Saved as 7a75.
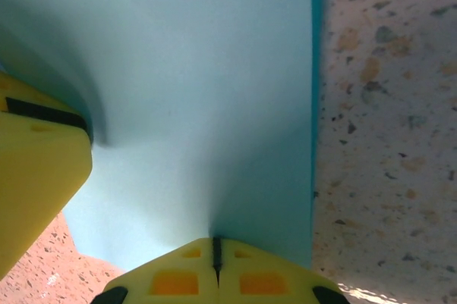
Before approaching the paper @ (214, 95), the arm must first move 2 mm to the left and 51 mm up.
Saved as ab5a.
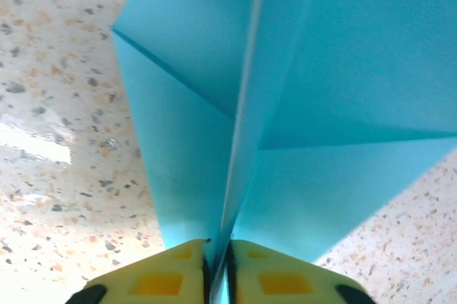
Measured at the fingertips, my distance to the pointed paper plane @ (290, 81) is 61 mm.
